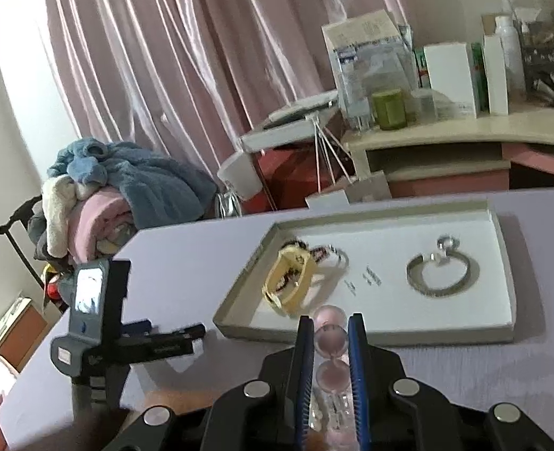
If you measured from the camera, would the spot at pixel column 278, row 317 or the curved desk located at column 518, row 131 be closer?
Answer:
the spot at pixel column 278, row 317
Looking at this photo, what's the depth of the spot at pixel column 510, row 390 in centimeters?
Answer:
around 17.4 centimetres
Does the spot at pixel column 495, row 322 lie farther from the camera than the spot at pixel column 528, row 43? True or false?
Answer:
false
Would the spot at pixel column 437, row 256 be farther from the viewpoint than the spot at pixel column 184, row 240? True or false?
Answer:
false
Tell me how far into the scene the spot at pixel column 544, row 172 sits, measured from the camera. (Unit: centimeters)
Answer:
around 54.7 centimetres
